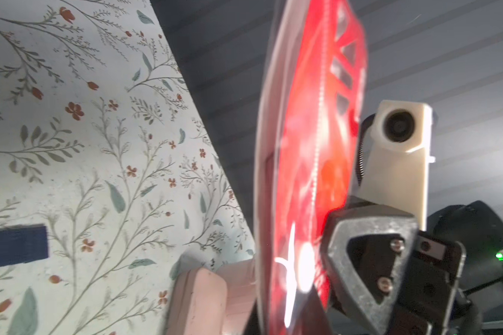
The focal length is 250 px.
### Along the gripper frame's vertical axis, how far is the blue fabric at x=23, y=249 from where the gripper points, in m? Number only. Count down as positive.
0.056

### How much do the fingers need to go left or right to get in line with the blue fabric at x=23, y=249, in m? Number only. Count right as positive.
-0.193

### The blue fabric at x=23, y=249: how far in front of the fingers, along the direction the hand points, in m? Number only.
0.079

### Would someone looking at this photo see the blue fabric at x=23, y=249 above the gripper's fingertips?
yes

